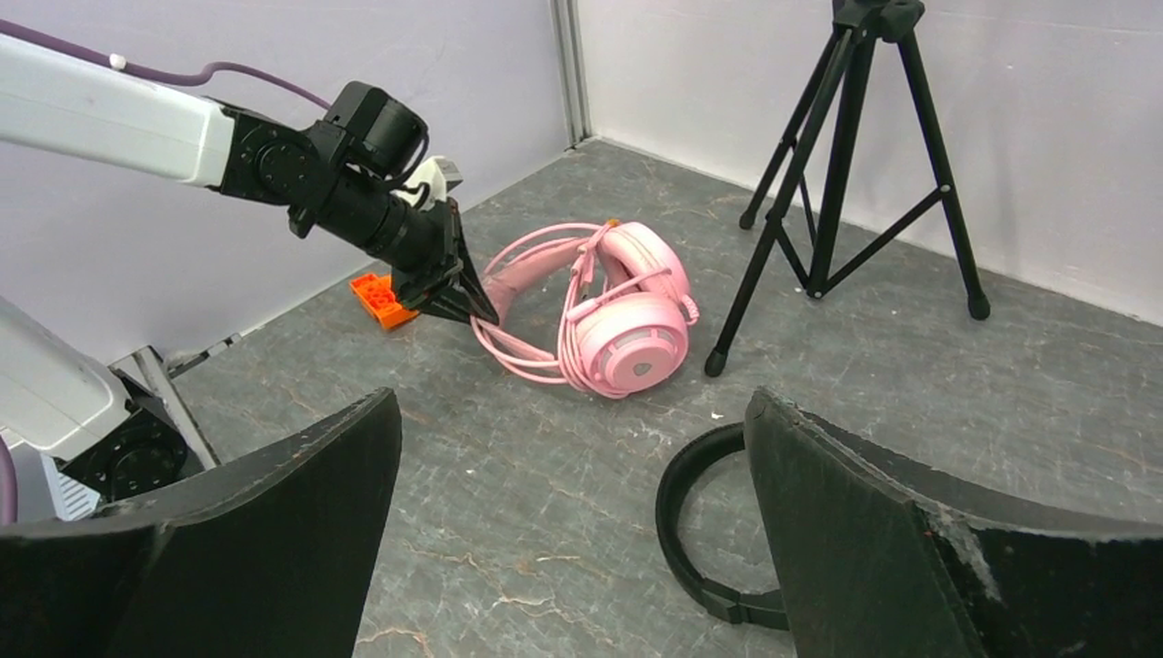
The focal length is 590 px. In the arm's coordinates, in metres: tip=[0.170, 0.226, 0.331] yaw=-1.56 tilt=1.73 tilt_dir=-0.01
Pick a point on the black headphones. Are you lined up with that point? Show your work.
Black headphones: pixel (733, 606)
Going straight down, the gripper lands: below the picture
Offset right in the picture ≈ 0.066 m
Offset up in the picture ≈ 0.064 m
Picture right, in the arm's axes = (cos(yaw), sin(yaw)) = (cos(-1.56), sin(-1.56)) = (0.011, -1.000)
Picture up, in the arm's axes = (-sin(yaw), cos(yaw)) = (1.000, 0.011)
Move = offset right × picture right + offset up × picture up = 0.066 × (0.011, -1.000) + 0.064 × (1.000, 0.011) = (0.065, -0.065) m
Target = tip + move = (0.170, 0.226) + (0.065, -0.065) = (0.235, 0.161) m
Distance to move = √(0.065² + (-0.065)²) = 0.092 m
Lined up (within 0.02 m)? 0.092 ≥ 0.02, so no
